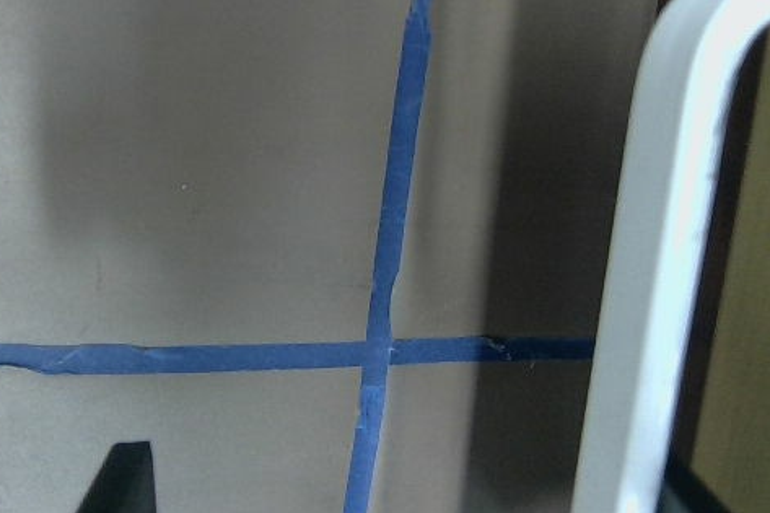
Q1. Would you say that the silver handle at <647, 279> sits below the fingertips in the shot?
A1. No.

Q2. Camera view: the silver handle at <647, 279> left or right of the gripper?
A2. Right for the silver handle at <647, 279>.

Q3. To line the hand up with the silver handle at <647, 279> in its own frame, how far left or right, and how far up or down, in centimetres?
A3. It's 5.7 centimetres right and 3.7 centimetres up.

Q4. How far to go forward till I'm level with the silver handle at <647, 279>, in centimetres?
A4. Around 0.5 centimetres forward.

